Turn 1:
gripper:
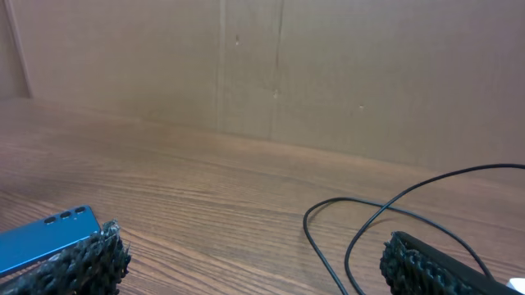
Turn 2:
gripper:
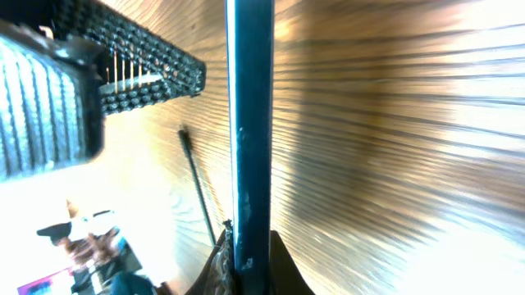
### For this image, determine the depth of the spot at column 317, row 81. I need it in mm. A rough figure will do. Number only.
132

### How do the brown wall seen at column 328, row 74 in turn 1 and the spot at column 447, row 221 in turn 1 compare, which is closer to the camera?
spot at column 447, row 221 in turn 1

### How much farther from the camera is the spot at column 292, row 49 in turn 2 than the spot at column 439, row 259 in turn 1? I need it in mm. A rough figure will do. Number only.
68

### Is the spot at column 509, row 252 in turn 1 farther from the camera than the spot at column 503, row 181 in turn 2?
Yes.

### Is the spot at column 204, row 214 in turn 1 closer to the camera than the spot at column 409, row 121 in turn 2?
No.

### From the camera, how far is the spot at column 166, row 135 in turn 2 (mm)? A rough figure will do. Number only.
307

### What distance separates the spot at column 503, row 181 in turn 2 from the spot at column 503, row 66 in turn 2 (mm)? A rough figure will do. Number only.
36

